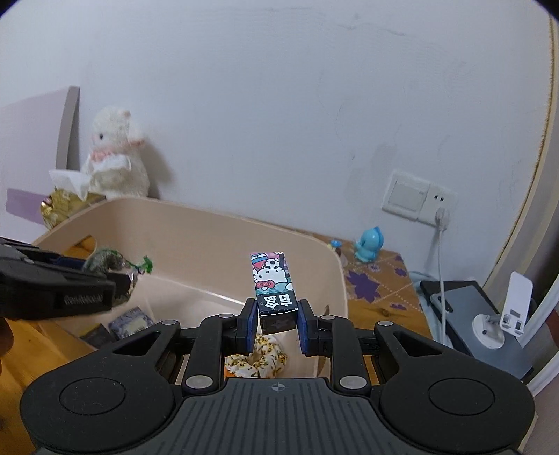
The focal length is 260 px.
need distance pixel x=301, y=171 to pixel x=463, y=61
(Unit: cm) Roughly 43.3 cm.
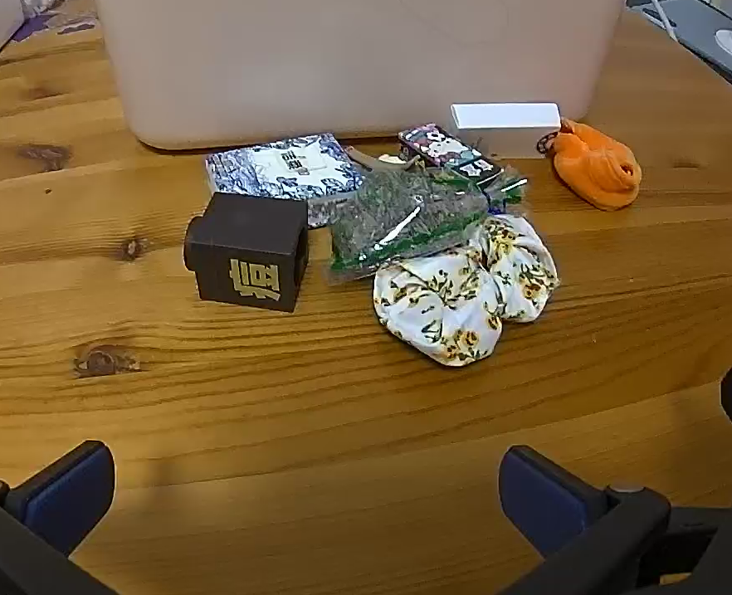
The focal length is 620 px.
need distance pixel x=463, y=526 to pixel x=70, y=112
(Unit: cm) Roughly 33.1 cm.
